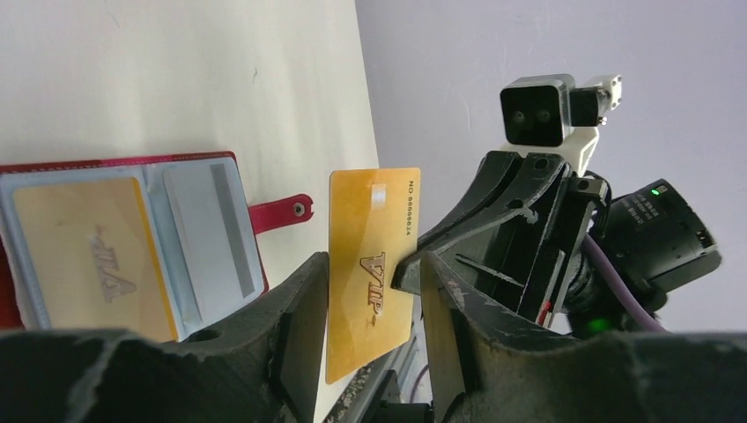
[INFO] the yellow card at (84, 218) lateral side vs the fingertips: Left.
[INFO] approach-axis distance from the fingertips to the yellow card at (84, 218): 1.4 centimeters.
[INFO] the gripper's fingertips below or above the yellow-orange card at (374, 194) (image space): Below.
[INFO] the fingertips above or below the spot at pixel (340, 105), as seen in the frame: Below.
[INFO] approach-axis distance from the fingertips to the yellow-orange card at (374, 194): 2.3 centimeters.
